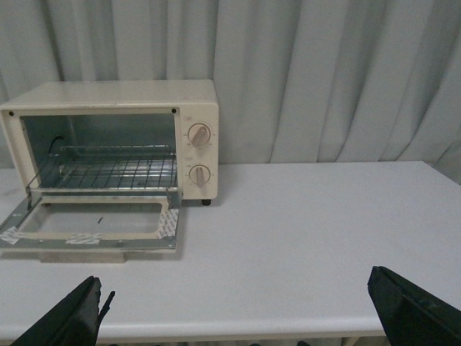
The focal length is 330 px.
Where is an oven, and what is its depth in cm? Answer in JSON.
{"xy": [109, 154], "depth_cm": 75.4}
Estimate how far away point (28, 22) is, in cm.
61.9
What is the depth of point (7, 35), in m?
0.629
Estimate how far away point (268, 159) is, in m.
0.780
